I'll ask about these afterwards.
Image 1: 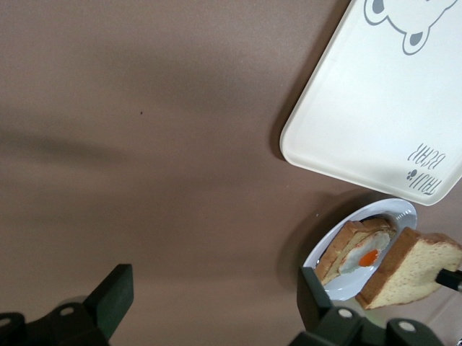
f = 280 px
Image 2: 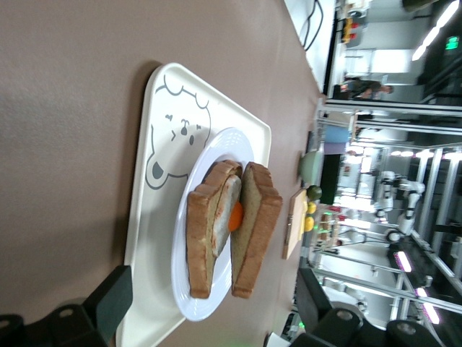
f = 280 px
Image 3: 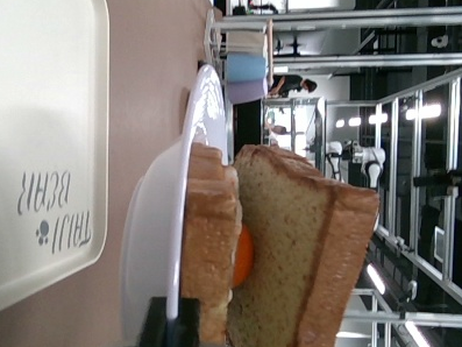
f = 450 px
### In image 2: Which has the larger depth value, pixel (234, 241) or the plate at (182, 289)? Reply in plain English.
It's pixel (234, 241).

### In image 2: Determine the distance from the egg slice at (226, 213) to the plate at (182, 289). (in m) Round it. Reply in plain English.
Close to 0.08 meters.

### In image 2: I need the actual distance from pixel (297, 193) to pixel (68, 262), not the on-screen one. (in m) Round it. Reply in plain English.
It comes to 0.98 meters.

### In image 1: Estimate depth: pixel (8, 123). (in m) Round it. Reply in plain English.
Approximately 0.20 meters.

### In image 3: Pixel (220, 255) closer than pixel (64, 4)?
yes

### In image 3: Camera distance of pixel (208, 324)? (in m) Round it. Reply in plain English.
I'd say 0.17 meters.

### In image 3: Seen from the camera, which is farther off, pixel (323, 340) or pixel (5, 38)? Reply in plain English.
Pixel (5, 38), by depth.

